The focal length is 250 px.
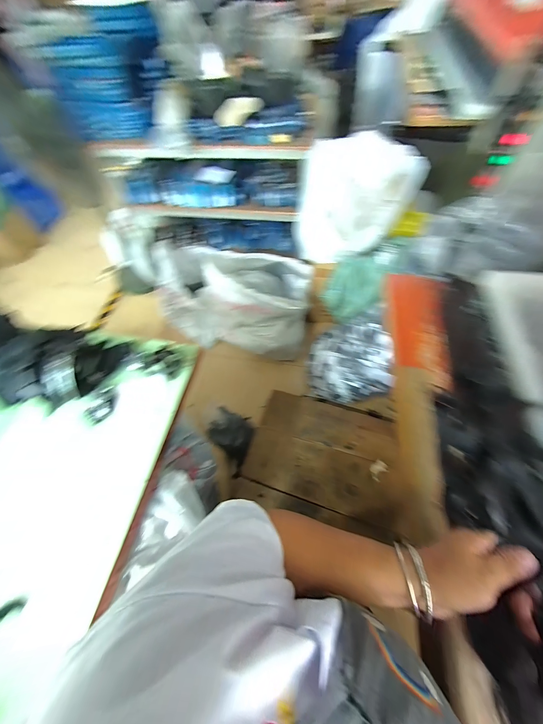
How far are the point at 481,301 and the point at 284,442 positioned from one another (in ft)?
3.282

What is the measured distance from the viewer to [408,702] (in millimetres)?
171

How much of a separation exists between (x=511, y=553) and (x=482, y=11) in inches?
100.57

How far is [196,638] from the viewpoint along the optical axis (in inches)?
5.10

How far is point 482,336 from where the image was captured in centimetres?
58.3

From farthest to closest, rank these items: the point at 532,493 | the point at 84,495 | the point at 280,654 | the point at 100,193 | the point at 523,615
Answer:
the point at 100,193
the point at 84,495
the point at 532,493
the point at 523,615
the point at 280,654

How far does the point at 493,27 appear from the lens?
1357mm

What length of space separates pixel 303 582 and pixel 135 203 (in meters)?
1.905

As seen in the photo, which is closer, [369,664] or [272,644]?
[272,644]

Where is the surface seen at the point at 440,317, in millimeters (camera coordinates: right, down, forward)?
(396, -104, 592)

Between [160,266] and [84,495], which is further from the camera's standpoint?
[160,266]

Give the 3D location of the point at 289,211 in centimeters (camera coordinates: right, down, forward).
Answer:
(10.4, -85.4, 143.6)

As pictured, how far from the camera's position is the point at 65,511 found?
0.740 metres

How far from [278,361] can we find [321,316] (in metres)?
0.420

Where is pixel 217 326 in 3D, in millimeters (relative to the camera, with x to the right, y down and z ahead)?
(-342, -229, 1610)

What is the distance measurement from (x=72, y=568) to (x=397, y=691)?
0.884 m

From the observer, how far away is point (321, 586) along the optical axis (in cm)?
27.1

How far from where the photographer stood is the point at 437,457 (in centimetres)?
42.8

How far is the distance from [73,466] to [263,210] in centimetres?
147.2

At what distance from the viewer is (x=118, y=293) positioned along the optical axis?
2.013 meters

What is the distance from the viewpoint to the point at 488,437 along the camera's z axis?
1.656ft

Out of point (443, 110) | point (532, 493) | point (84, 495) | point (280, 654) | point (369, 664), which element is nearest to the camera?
point (280, 654)

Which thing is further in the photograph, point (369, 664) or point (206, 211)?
point (206, 211)
